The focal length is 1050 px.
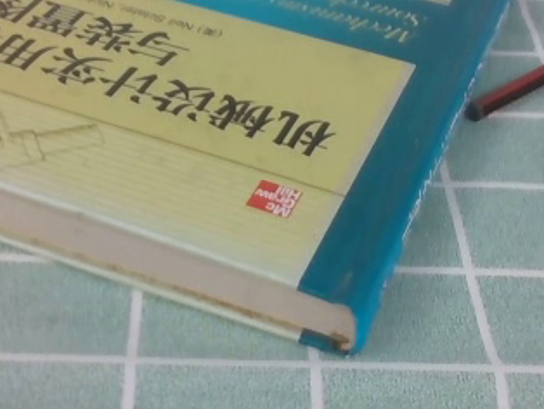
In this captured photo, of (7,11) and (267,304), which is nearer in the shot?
(267,304)

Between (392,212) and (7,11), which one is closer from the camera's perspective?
(392,212)

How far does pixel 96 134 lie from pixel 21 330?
0.06 meters

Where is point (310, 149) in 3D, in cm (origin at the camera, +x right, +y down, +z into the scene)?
(1.1, -1.6, 30.3)

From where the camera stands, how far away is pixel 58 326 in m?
0.28

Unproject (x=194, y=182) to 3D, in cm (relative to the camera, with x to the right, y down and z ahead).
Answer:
(-2.1, -0.6, 29.0)

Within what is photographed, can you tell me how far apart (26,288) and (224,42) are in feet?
0.36

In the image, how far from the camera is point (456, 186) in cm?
33.0

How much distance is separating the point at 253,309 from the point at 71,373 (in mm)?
50

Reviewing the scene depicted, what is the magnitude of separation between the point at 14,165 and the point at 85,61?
0.179 ft

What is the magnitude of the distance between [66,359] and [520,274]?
0.422 ft

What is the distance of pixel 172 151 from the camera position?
0.30 meters

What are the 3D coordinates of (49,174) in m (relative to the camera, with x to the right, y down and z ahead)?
(-0.062, -0.009, 0.295)

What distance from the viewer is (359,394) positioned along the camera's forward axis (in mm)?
266

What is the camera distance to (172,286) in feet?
0.94

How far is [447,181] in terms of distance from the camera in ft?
1.09

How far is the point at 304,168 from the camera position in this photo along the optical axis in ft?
0.97

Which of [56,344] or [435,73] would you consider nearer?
[56,344]

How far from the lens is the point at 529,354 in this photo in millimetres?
277

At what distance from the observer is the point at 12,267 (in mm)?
298

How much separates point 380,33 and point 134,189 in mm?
114
